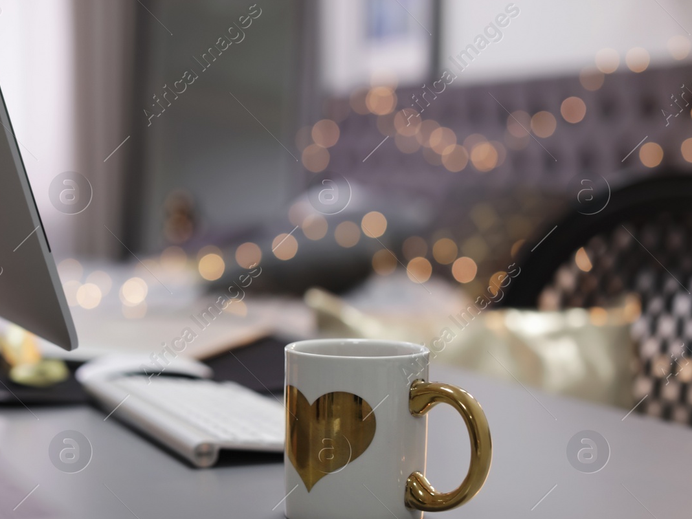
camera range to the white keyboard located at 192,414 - 0.80 meters
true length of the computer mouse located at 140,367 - 0.11 meters
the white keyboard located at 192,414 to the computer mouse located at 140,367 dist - 0.15 meters
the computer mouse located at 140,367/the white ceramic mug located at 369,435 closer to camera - the white ceramic mug
